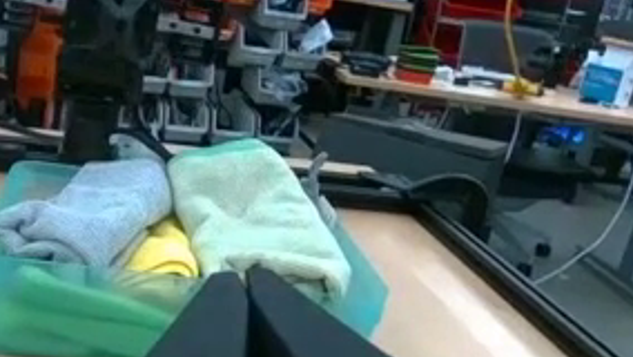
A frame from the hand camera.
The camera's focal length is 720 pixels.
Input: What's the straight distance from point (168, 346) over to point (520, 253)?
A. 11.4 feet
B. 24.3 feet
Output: A
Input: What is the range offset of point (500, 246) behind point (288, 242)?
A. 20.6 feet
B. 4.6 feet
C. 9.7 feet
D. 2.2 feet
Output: C
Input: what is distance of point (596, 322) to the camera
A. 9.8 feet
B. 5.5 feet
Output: A
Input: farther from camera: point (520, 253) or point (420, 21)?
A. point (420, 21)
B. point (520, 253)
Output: A
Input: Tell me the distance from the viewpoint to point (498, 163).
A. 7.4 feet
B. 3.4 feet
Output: A
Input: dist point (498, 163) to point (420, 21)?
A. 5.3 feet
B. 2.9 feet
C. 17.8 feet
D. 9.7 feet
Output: D
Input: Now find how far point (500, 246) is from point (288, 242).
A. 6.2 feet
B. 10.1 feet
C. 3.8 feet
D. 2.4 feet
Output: B
